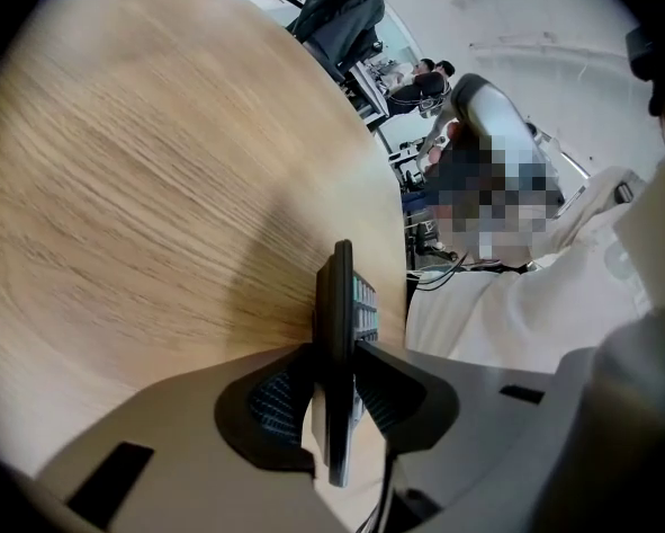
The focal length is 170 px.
Seen from the camera, the spot at (322, 205) lies at a depth of 16.9cm.
From the camera's viewpoint, the closer of the spot at (258, 144) and the spot at (382, 159) is the spot at (258, 144).
In the comparison between the spot at (402, 251) and the spot at (252, 154), the closer to the camera is the spot at (252, 154).
Looking at the spot at (174, 269) and the spot at (289, 238), the one further back is the spot at (289, 238).
Straight-line distance, the spot at (402, 251) to the spot at (258, 144): 38.1cm.
